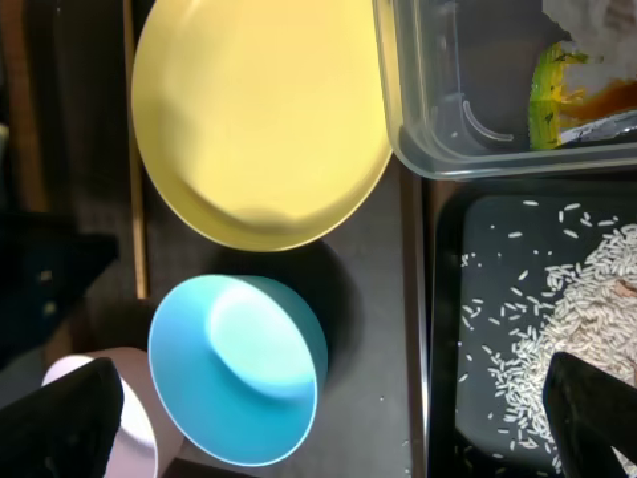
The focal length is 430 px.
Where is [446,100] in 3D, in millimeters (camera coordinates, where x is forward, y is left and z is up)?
(229, -69, 74)

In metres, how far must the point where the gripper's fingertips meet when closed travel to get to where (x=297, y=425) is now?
0.190

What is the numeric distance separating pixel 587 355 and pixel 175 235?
27.1cm

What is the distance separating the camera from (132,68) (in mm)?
313

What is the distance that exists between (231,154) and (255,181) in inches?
0.99

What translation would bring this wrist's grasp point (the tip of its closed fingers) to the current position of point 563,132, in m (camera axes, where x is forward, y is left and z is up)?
(0.097, -0.110, 0.083)

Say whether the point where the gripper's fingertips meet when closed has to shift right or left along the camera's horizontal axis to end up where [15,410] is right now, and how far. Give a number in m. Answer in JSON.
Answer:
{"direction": "left", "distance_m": 0.048}

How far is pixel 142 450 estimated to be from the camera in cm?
36.2

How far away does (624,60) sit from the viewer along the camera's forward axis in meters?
0.164

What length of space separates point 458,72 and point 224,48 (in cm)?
14.9

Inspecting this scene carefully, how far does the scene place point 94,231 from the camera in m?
0.352

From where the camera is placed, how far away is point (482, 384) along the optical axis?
0.808 ft

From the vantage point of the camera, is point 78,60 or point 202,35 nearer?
point 202,35

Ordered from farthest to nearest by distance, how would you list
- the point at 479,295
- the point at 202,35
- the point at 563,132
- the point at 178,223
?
the point at 178,223, the point at 202,35, the point at 479,295, the point at 563,132

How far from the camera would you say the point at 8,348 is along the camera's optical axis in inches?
8.81

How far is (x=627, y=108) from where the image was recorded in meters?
0.177

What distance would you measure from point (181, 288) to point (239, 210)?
0.064 meters

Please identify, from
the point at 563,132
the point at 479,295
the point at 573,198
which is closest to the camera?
the point at 563,132

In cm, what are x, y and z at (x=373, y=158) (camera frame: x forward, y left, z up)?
(24.8, -3.2, 4.6)

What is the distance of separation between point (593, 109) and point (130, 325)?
0.344 metres

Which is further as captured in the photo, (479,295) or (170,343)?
(170,343)

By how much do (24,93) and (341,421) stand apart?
0.369 meters

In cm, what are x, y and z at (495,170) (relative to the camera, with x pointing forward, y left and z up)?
(13.2, -5.5, 2.1)

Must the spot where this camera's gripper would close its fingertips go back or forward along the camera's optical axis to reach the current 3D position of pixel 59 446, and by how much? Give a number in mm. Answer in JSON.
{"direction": "back", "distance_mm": 21}

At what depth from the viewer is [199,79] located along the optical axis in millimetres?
289

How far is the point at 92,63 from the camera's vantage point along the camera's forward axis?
12.90 inches
